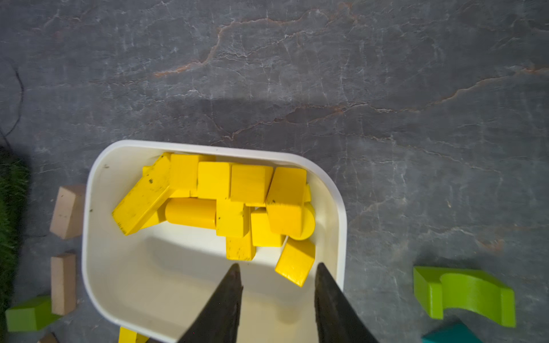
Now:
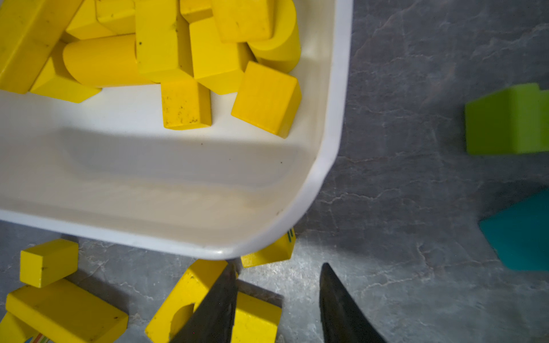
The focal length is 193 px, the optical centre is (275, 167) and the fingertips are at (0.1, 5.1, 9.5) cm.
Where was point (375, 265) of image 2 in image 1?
out of view
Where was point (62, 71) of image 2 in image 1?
[163, 218]
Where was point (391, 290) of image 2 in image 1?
out of view
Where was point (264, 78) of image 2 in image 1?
[295, 255]
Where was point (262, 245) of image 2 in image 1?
out of view
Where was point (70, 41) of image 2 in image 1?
[168, 199]
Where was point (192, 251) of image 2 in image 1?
out of view
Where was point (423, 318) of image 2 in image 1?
out of view
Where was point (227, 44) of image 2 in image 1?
[274, 233]
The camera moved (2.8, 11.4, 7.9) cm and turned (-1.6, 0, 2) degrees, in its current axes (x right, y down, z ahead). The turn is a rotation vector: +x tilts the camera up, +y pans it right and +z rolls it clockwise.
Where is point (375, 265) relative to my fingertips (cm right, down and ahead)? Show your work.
In image 1: out of view, so can't triangulate
Depth ≈ 12.5 cm
Right of the camera ≈ 6.5 cm
Down from the camera ≈ 6.0 cm
Offset = (right, down, depth) - fingertips = (6.5, 6.0, 12.5) - (0.1, 5.1, 9.5) = (6.4, 0.9, 3.0) cm
Between the fingers? no
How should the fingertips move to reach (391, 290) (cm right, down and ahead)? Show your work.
In image 1: out of view, so can't triangulate
Depth ≈ 12.3 cm
Right of the camera ≈ 7.4 cm
Down from the camera ≈ 7.3 cm
Offset = (right, down, depth) - fingertips = (7.4, 7.3, 12.3) - (0.1, 5.1, 9.5) = (7.3, 2.2, 2.8) cm
Between the fingers? no
